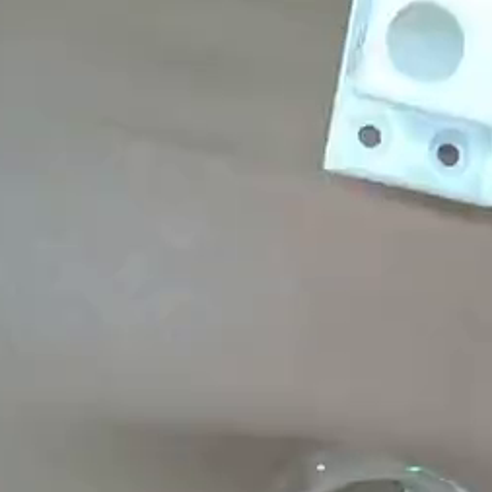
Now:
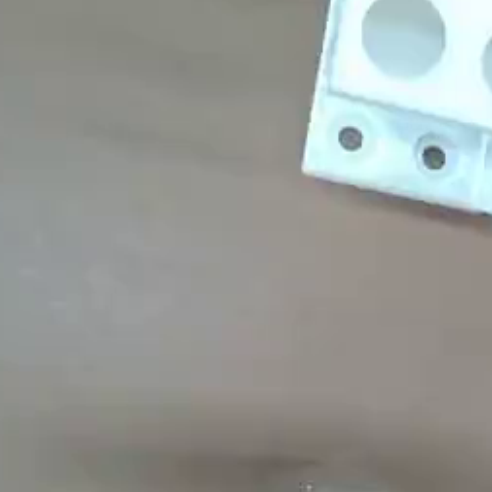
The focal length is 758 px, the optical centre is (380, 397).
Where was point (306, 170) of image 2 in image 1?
[327, 166]
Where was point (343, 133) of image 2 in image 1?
[363, 131]
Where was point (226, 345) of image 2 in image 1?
[251, 330]
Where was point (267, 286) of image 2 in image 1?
[290, 275]
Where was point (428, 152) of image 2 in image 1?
[443, 150]
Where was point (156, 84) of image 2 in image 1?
[187, 84]
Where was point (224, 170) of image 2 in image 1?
[251, 165]
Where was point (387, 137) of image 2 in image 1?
[405, 134]
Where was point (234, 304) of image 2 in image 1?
[259, 291]
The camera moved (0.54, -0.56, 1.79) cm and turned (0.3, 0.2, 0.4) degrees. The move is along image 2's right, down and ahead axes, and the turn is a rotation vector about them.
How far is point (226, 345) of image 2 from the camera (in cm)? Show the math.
Same point in image 1: (251, 330)
Lens distortion: small
Without the rotation = (251, 330) rotated by (-0.3, -0.2, -0.4) degrees = (248, 335)
Parallax in x = 248 − 226 = 22 px
Pixels from centre = 248 − 380 = -132 px
Depth = (focal length × move right − pixels from centre × move ahead) ÷ parallax = (758 × 0.54 − (-132) × 1.79) ÷ 22 = (409.32 − (-236.28)) ÷ 22 = 645.6 ÷ 22 = 29.3 cm
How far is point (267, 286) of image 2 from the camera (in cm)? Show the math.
Same point in image 1: (290, 275)
Lens distortion: small
Without the rotation = (290, 275) rotated by (-0.3, -0.2, -0.4) degrees = (287, 280)
Parallax in x = 287 − 267 = 20 px
Pixels from centre = 287 − 380 = -93 px
Depth = (focal length × move right − pixels from centre × move ahead) ÷ parallax = (758 × 0.54 − (-93) × 1.79) ÷ 20 = (409.32 − (-166.47)) ÷ 20 = 575.79 ÷ 20 = 28.8 cm
